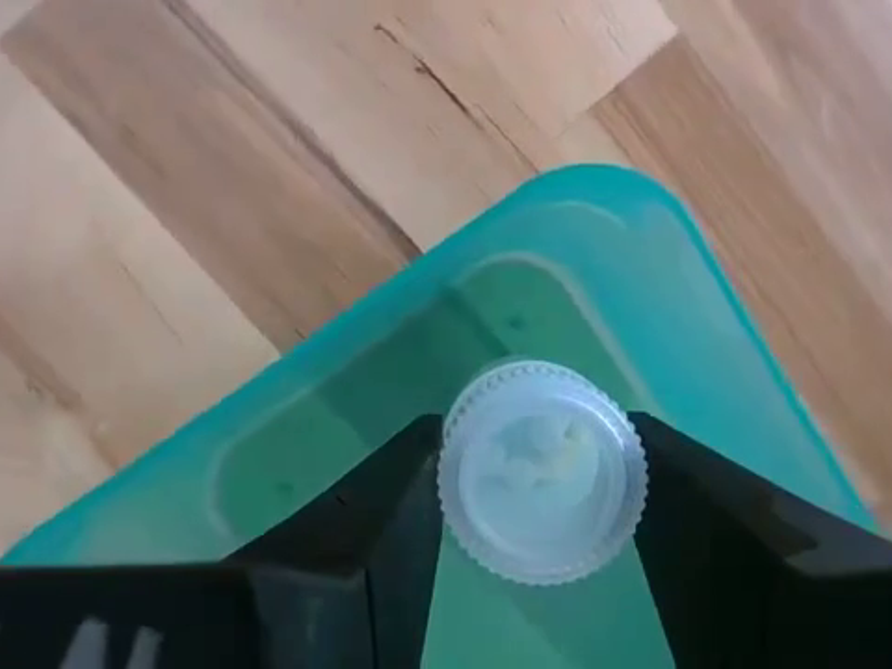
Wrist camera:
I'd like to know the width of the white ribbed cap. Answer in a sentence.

The real-world width of the white ribbed cap is close to 3.1 centimetres.

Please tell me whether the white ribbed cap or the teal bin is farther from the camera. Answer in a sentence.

As for the white ribbed cap and the teal bin, the farther away is the teal bin.

